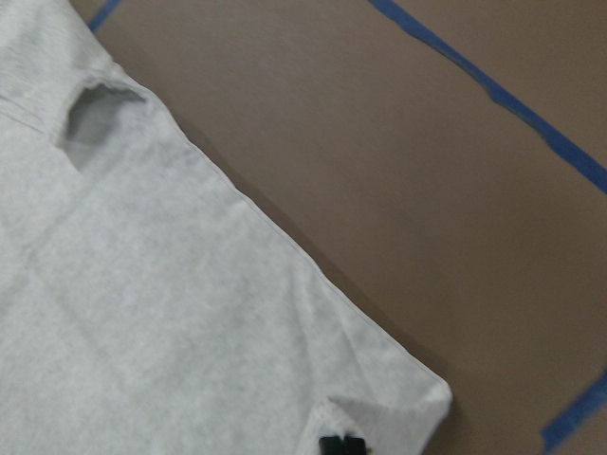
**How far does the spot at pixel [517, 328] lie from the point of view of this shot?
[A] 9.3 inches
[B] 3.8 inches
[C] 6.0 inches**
A

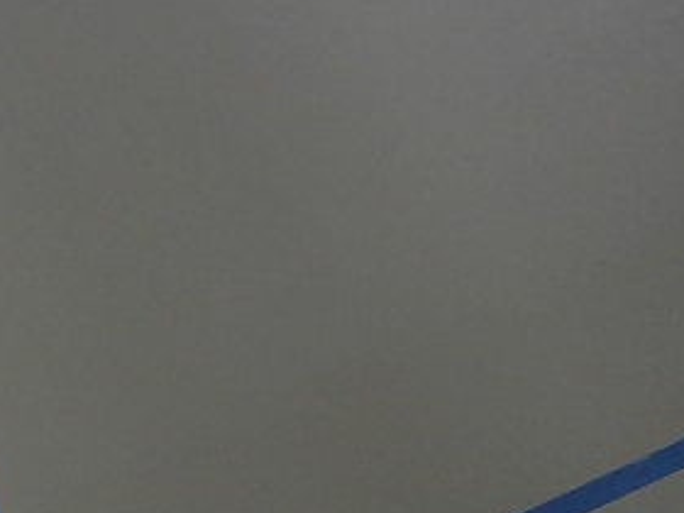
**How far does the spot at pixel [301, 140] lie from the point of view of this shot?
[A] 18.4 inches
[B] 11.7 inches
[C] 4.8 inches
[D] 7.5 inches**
A

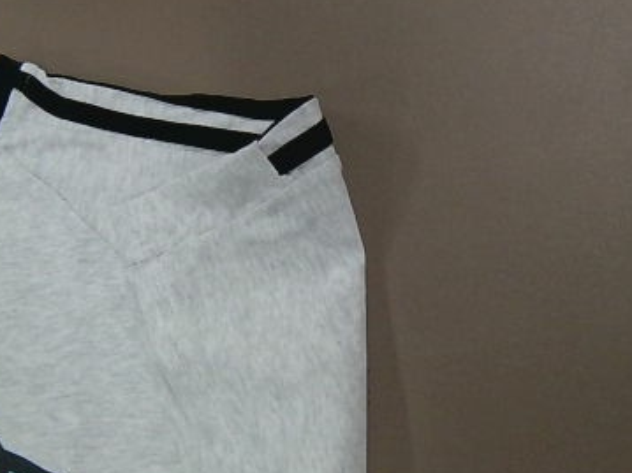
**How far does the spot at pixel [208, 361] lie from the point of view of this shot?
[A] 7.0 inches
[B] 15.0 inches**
B

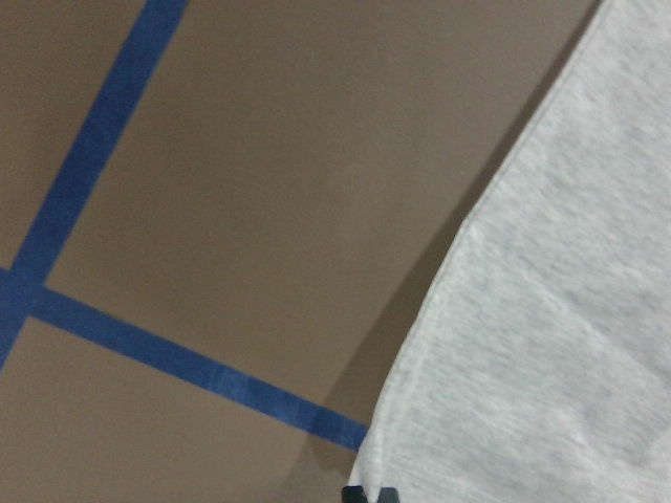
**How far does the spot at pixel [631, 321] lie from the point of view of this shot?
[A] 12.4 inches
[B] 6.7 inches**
B

